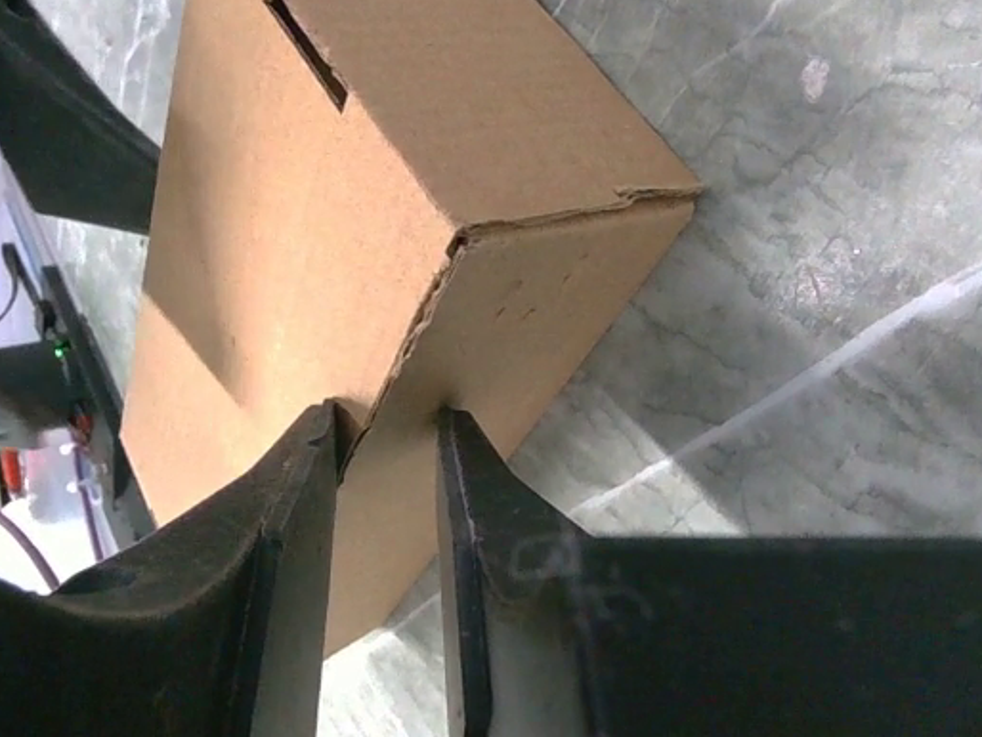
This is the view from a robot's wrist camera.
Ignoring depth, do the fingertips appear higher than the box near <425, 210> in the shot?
no
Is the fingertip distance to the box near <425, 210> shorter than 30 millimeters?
no
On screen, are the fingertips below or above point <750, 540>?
above
